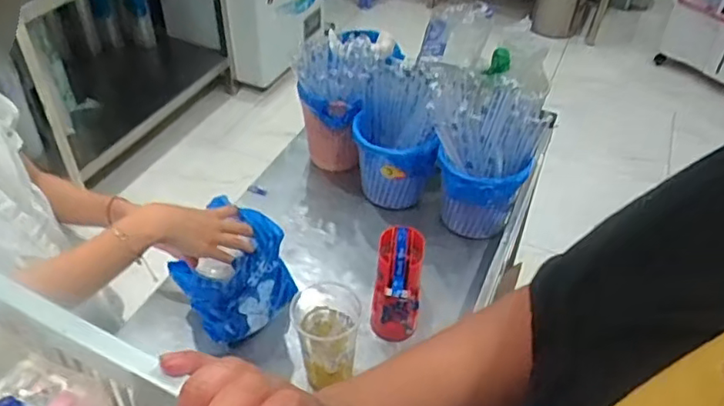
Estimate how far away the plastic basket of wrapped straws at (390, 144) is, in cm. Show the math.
Endpoints: (383, 64), (404, 209)
Physical size ≈ 26.7 cm
Size in the image = √((404 − 383)² + (209 − 64)²) = 147 px
Focal length ≈ 600 px
Depth = focal length × physical size / size in the image = 600 × 26.7 / 147 = 109.0 cm
